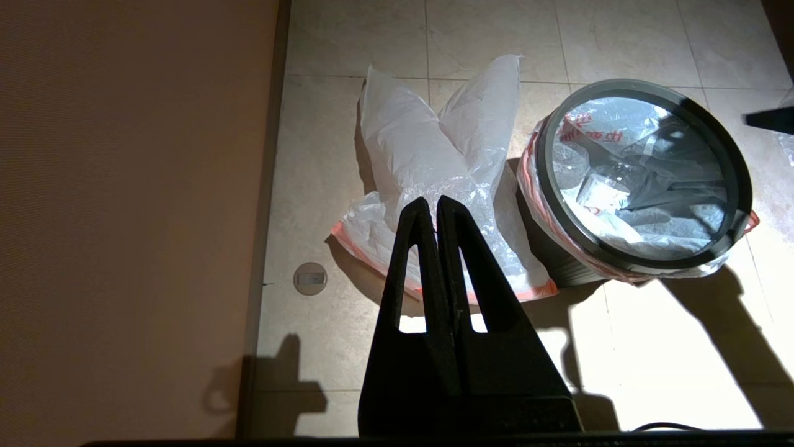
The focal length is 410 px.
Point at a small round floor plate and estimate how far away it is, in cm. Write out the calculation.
Pixel: (310, 278)
Edges: (293, 278), (326, 278)
Size in pixels = 326 − 293 = 33 px
Physical size ≈ 6.1 cm
Distance from the camera = focal length × physical size / size in pixels = 410 × 6.1 / 33 = 75.8 cm
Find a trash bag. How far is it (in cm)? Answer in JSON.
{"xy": [437, 154], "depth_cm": 61.9}
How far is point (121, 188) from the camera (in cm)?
33.3
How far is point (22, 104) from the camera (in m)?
0.239
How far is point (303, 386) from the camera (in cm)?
69.7
